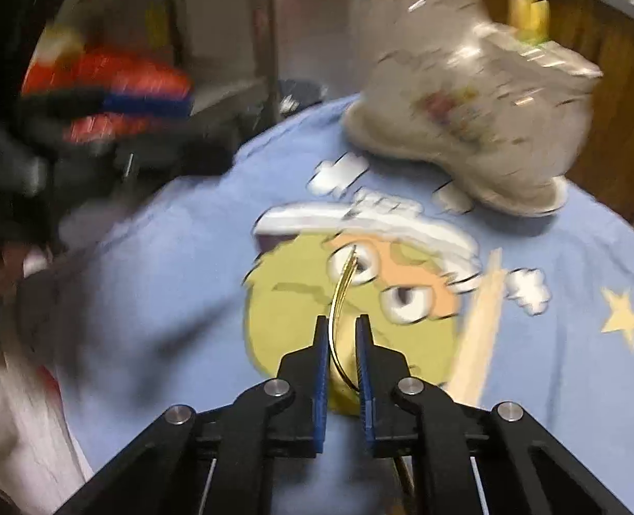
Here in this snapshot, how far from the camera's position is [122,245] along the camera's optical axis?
190 mm

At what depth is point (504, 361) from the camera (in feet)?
0.443

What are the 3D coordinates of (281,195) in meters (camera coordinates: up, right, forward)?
(0.042, -0.024, 0.214)

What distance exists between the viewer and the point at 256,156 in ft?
0.782

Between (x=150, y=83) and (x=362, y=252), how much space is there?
0.394 meters

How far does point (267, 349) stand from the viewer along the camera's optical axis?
14.8 centimetres

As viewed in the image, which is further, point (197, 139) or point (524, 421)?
point (197, 139)

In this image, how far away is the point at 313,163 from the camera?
0.236m

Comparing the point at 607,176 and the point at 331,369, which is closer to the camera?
the point at 331,369

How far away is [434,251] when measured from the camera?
0.181m

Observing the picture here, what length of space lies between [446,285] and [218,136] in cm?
13.8

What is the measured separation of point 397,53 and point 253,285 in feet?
0.526

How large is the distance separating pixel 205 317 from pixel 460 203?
0.178 m

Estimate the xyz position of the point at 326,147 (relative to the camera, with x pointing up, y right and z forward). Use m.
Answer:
(0.089, 0.007, 0.248)

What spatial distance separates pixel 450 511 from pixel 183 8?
861 millimetres

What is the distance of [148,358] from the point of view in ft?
0.473

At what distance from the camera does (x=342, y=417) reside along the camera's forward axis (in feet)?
0.416

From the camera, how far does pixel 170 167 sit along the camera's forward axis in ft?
0.297

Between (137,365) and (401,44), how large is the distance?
0.233 metres

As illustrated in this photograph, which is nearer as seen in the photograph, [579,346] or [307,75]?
[579,346]

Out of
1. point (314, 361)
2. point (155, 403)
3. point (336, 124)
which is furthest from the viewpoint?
point (336, 124)

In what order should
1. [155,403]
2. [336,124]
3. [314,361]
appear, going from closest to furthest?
[314,361] < [155,403] < [336,124]

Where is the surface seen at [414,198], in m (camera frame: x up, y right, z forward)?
(0.040, 0.067, 0.209)
